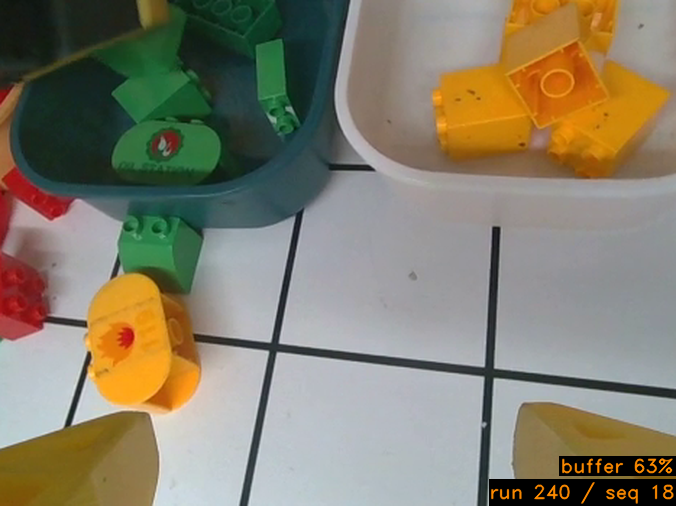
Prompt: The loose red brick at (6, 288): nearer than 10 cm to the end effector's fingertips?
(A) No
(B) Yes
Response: A

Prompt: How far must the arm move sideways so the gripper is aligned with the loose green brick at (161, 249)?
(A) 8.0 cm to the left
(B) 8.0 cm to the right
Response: A

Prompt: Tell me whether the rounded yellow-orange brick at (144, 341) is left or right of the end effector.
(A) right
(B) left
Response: B

